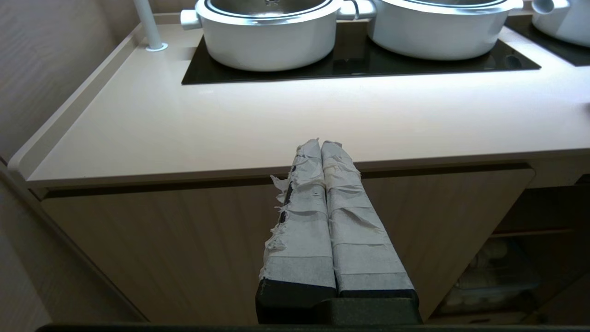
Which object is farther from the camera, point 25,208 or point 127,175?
point 25,208

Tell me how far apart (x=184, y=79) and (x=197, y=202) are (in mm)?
321

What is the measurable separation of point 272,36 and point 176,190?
358 mm

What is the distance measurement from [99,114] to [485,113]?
2.366 ft

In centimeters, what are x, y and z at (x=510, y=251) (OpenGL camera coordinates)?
(76.9, -29.1, -105.5)

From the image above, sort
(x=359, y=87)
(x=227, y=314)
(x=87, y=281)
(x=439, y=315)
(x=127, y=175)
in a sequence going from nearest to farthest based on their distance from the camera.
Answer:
(x=127, y=175) → (x=359, y=87) → (x=87, y=281) → (x=227, y=314) → (x=439, y=315)

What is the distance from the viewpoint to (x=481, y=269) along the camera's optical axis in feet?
3.30

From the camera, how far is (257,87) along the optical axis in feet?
2.08

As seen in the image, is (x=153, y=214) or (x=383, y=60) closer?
(x=153, y=214)

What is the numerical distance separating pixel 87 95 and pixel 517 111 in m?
0.83

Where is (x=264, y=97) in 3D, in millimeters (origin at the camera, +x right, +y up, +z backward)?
(-57, 145, -603)

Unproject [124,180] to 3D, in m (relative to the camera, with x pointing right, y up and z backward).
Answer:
(-0.255, -0.016, -0.454)

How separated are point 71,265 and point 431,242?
30.36 inches

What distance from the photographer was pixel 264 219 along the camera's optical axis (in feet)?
1.75

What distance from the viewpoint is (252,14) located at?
79.5cm

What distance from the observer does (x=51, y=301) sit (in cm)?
59.9

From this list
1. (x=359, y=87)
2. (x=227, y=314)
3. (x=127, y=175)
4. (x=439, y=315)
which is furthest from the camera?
(x=439, y=315)

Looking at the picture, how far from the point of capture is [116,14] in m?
0.83

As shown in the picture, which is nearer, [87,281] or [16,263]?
[16,263]

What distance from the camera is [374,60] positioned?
71.9cm

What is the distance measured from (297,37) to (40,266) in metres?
0.68

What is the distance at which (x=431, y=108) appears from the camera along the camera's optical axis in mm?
565

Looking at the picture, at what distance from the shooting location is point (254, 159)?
46.7 centimetres
